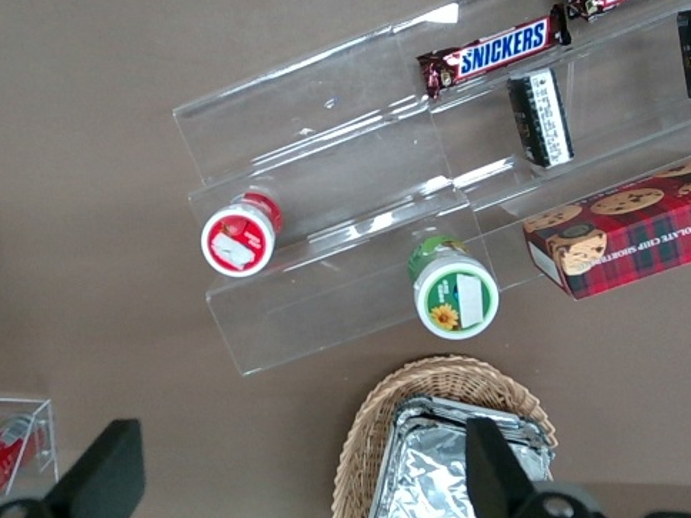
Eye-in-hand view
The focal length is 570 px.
Q: Where in the image do you see the red tartan biscuit box, and how far from the camera (in cm)? Answer in JSON.
A: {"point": [666, 229], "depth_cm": 36.7}
Q: Tell me the distance from the viewpoint to point (106,60). Answer in cm. Answer in JSON.
A: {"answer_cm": 54.4}
